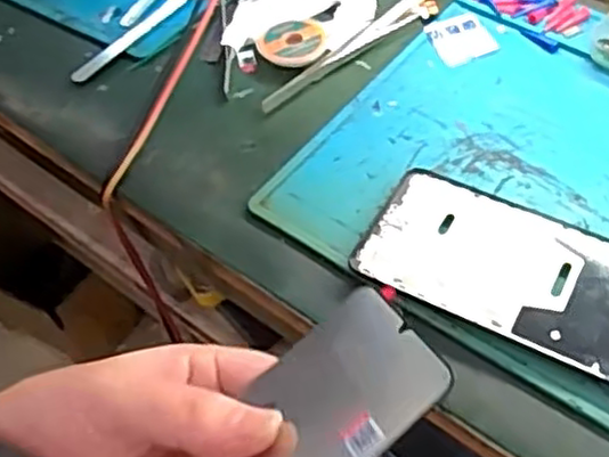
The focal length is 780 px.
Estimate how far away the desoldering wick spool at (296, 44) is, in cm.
48.8
